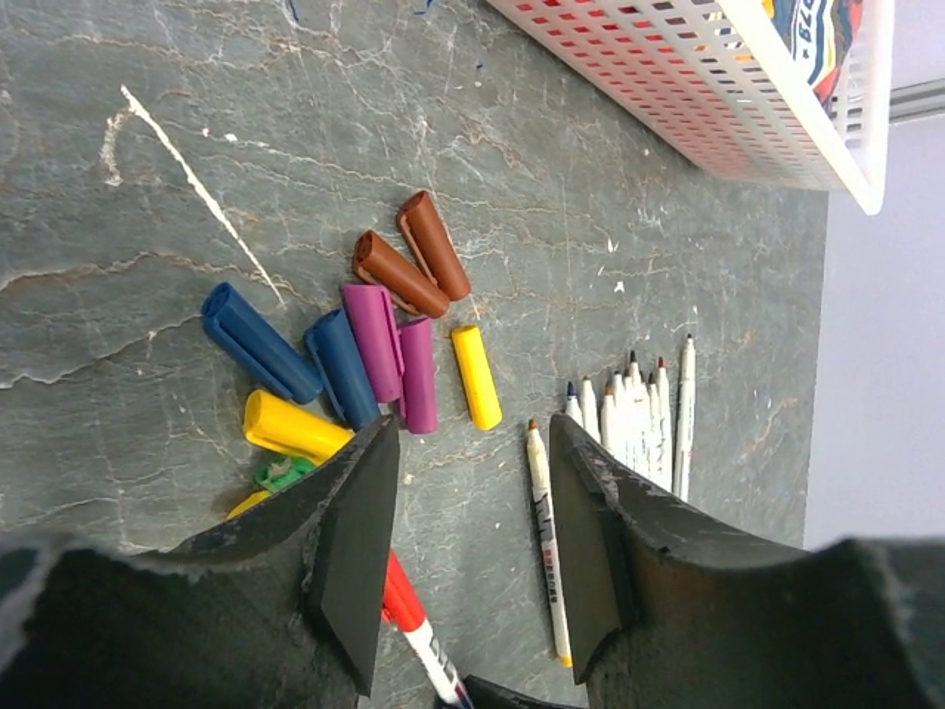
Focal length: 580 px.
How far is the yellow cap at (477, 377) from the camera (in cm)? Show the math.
True span ~ 4.3 cm
Edge pixels: (464, 326), (490, 429)
Span in the image = sqrt((490 - 464)**2 + (429 - 326)**2) = 106 px
Depth = focal length * true span / span in the image = 580 * 4.3 / 106 = 23.5 cm
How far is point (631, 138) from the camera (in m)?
0.34
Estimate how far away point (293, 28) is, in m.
0.17
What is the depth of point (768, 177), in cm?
36.7
